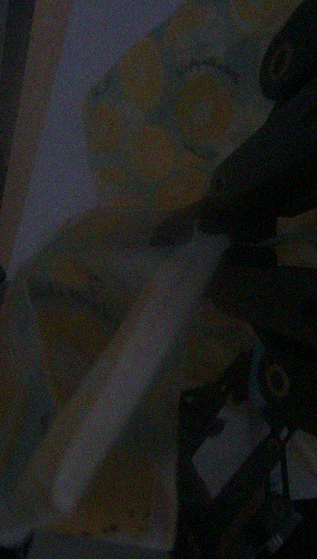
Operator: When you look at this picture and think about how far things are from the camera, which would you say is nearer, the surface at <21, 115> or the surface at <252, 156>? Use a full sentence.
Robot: Of the surface at <21, 115> and the surface at <252, 156>, nearest the camera position is the surface at <252, 156>.
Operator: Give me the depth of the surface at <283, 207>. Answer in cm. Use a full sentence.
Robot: The depth of the surface at <283, 207> is 7.3 cm.
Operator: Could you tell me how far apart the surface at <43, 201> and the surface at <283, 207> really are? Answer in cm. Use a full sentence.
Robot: From the surface at <43, 201> to the surface at <283, 207> it is 40.2 cm.
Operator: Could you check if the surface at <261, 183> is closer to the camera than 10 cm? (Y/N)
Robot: Y
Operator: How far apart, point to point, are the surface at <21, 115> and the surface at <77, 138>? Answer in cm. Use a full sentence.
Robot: The surface at <21, 115> and the surface at <77, 138> sit about 15.9 cm from each other.
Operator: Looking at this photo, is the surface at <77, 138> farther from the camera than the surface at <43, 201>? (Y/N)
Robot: N
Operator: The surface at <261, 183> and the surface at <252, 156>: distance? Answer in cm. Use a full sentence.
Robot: The Euclidean distance from the surface at <261, 183> to the surface at <252, 156> measures 0.7 cm.
